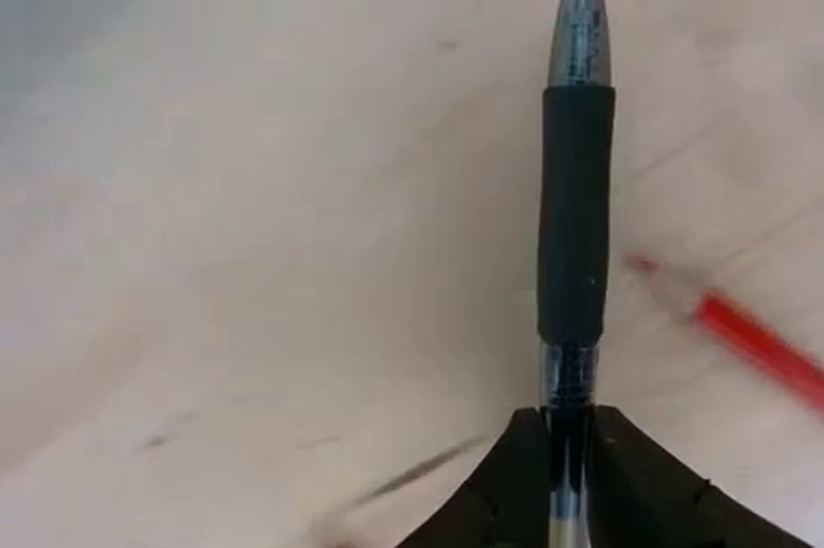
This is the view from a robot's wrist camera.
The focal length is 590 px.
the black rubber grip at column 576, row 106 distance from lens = 8.0 centimetres
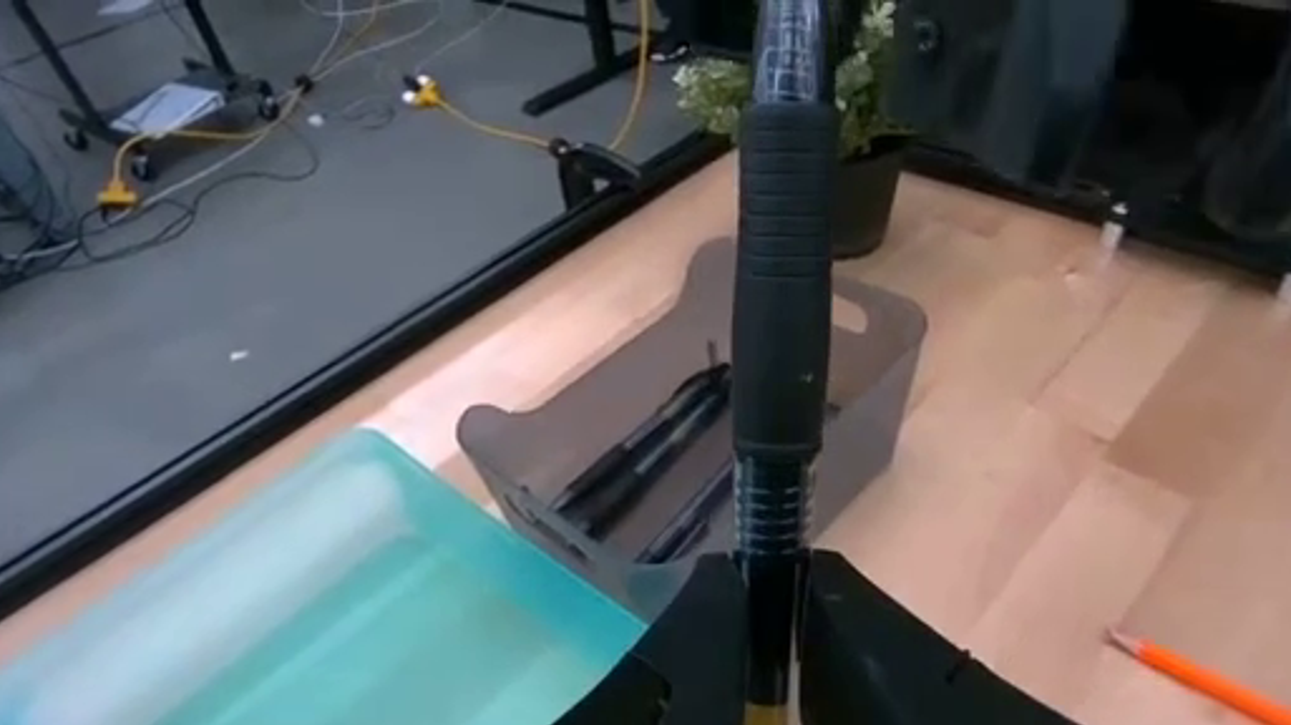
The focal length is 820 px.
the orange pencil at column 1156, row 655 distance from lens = 34.0 centimetres
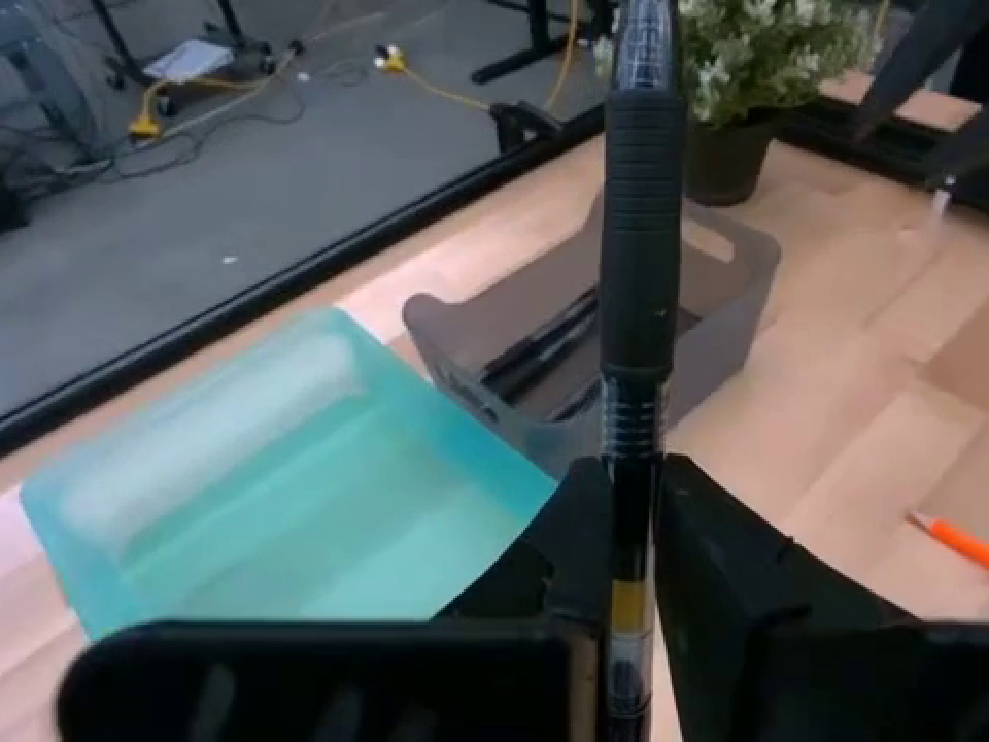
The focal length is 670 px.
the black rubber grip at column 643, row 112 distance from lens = 8.2 centimetres
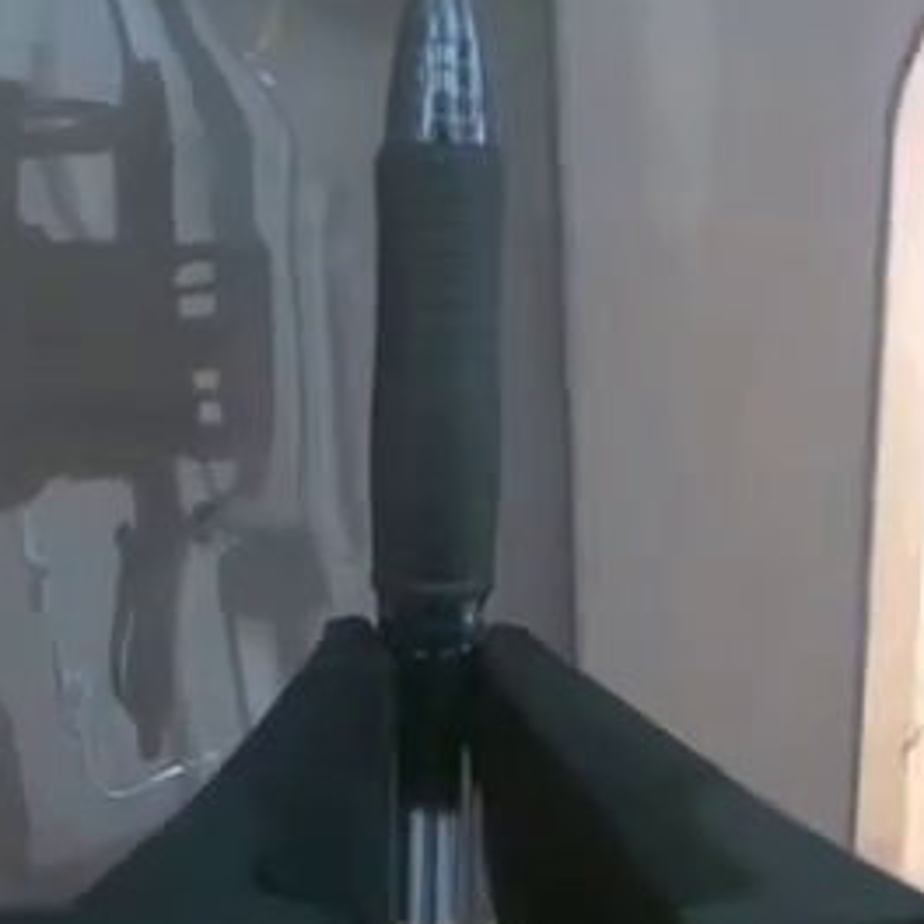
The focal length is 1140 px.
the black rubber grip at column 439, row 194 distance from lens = 10.0 centimetres
